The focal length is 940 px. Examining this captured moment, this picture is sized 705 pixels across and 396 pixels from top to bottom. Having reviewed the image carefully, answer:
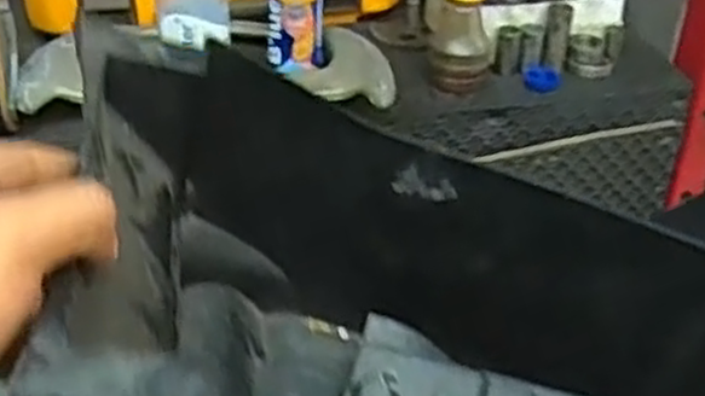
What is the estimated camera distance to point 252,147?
0.53 m

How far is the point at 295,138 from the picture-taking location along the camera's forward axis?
0.52 meters

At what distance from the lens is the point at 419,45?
1134mm

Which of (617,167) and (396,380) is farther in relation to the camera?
(617,167)

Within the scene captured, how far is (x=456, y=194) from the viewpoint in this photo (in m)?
0.54

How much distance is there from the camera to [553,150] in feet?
3.56

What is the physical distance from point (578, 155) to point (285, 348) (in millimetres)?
632

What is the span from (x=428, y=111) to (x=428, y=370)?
1.857ft

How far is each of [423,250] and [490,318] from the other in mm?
66

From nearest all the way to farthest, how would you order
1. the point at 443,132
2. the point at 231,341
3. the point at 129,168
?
1. the point at 129,168
2. the point at 231,341
3. the point at 443,132

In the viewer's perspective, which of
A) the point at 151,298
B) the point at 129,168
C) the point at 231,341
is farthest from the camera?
the point at 231,341

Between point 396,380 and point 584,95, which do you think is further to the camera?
point 584,95

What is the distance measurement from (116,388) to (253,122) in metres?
0.26

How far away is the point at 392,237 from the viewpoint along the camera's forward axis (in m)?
0.56

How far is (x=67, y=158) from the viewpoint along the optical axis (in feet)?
1.17

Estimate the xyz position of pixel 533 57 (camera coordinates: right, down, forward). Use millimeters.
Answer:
(219, -170, 1134)

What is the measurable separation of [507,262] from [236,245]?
162mm

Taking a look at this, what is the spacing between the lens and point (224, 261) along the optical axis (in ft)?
1.80

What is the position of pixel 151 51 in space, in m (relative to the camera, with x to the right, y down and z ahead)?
(-0.093, -0.068, 0.445)

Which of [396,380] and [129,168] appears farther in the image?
[396,380]

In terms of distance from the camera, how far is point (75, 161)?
1.181 ft

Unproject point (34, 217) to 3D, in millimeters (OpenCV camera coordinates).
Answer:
(-96, 6, 290)

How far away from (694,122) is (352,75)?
60.5 centimetres
